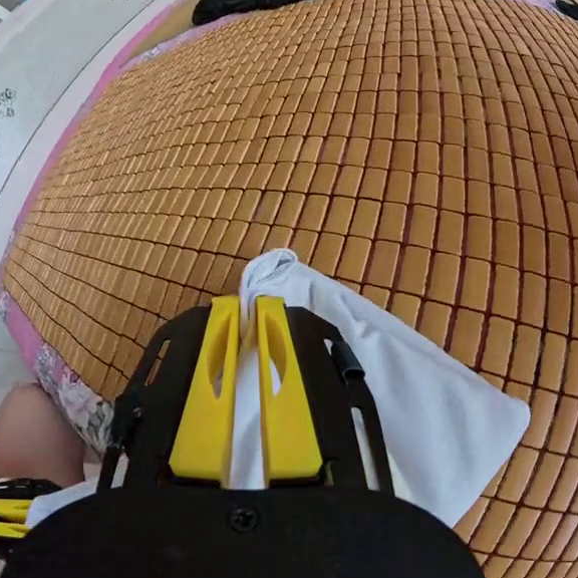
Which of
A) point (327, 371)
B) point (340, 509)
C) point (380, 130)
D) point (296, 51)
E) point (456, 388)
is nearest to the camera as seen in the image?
point (340, 509)

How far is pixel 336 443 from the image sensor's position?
0.063m

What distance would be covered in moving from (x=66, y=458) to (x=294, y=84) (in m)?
0.619

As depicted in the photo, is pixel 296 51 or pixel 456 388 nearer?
pixel 456 388

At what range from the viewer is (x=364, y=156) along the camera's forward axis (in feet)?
0.797

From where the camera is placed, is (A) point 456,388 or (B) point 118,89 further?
(B) point 118,89

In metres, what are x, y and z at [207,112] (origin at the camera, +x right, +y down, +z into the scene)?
(-0.109, -0.254, 0.347)

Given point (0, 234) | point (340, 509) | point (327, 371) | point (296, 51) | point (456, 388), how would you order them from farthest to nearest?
1. point (0, 234)
2. point (296, 51)
3. point (456, 388)
4. point (327, 371)
5. point (340, 509)

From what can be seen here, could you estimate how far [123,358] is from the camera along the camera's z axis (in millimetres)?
258

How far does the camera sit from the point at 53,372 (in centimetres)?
30.8

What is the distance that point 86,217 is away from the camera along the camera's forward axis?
0.385 m

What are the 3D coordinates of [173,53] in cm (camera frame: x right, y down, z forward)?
(-27.5, -62.3, 54.4)

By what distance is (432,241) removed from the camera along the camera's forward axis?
0.198 meters

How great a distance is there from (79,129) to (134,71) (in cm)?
24.6

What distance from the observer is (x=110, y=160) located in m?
0.430

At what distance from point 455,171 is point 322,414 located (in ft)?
0.767

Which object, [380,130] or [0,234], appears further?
[0,234]

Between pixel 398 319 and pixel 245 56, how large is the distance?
18.81 inches

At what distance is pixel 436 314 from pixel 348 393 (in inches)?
5.27

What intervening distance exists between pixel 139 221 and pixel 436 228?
1.066ft

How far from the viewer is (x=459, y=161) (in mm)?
210

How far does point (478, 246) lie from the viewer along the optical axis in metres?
0.183

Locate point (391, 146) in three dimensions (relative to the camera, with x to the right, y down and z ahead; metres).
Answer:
(0.099, -0.132, 0.238)
